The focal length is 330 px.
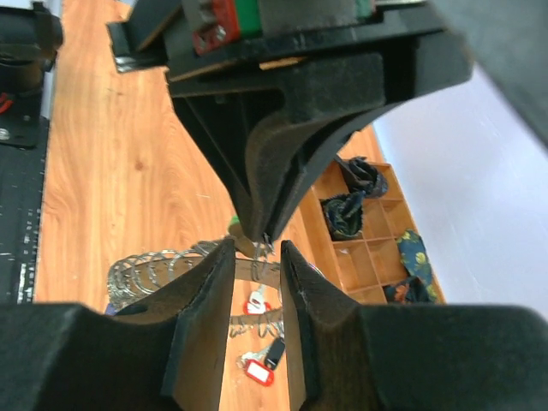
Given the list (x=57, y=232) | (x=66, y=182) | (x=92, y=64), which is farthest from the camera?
(x=92, y=64)

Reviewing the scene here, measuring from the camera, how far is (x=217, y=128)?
128mm

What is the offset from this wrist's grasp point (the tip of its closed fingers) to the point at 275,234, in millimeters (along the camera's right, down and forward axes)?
(8, -5, 9)

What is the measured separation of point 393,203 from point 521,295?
284 mm

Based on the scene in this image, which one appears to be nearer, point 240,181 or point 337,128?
point 337,128

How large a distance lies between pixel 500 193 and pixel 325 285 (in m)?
0.697

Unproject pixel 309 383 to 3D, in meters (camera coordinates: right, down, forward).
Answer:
(0.007, 0.033, 0.061)

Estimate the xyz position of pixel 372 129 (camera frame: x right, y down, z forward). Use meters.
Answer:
(0.269, -0.195, 0.882)

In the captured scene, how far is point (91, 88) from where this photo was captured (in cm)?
50.6

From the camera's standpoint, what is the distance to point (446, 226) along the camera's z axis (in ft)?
2.376

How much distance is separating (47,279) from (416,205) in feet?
2.398

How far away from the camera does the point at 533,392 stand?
0.029m

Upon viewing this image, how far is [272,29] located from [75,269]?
0.423 m

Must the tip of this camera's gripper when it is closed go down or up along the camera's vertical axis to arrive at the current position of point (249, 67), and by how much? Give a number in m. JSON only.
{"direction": "up", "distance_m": 0.052}

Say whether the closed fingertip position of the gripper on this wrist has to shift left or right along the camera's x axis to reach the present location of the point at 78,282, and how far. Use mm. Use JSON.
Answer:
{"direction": "left", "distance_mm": 222}

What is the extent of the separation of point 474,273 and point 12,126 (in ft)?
2.685

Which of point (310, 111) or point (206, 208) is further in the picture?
point (206, 208)

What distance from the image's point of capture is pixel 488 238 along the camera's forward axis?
2.139 ft

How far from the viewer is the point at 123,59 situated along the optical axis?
0.115 m

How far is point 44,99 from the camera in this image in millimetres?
460

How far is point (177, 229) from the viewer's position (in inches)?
19.05

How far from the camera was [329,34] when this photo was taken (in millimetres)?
64

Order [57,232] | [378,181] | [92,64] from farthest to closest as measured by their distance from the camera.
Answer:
[378,181] → [92,64] → [57,232]

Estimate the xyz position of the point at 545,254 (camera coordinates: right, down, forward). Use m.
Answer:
(0.477, 0.090, 0.575)

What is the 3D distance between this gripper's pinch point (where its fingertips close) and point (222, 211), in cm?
39.4

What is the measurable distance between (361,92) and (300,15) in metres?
0.019

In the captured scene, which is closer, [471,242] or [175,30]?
[175,30]
